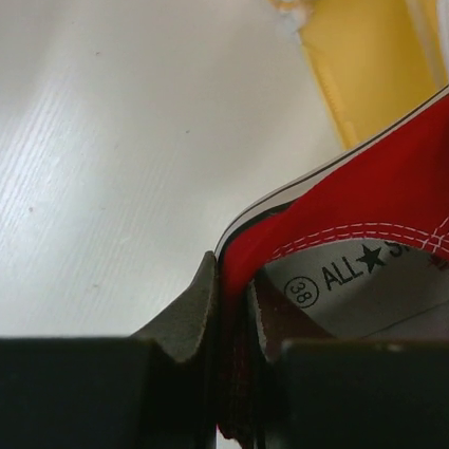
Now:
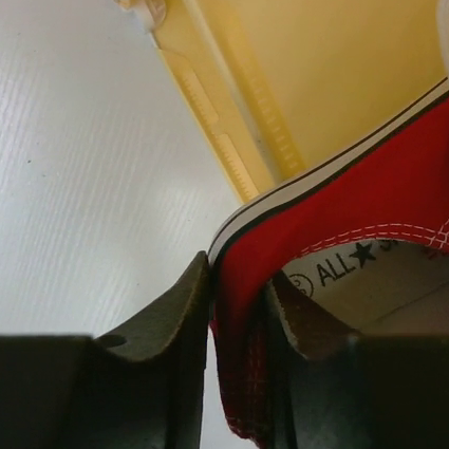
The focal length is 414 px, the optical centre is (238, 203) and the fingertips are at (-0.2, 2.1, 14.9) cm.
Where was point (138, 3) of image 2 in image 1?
[299, 5]
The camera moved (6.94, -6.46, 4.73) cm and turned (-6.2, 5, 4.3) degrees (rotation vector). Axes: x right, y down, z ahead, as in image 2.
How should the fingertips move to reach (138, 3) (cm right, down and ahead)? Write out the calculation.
In image 1: (299, 5)
Lens distortion: small
Corrected for the turn = (299, 5) rotated by (6.2, -5, -4.3) degrees = (248, -54)
Shift in x = 248 - 138 = 110 px
Pixels from centre = 248 - 238 = 10 px
Depth = (focal length · move right - pixels from centre · move ahead) / shift = (414 · 6.94 - 10 · 4.73) / 110 = (2873.16 - 47.3) / 110 = 2825.86 / 110 = 25.7 cm
Right of the camera = (x - centre x) · depth / focal length = (138 - 238) · 25.7 / 414 = -6.2 cm
Down from the camera = (y - centre y) · depth / focal length = (3 - 203) · 25.7 / 414 = -12.4 cm
From the fingertips = (right, down, depth) - fingertips = (-6.2, -12.4, 25.7) - (-0.2, 2.1, 14.9) = (-6.0, -14.5, 10.8) cm
Between the fingers? no
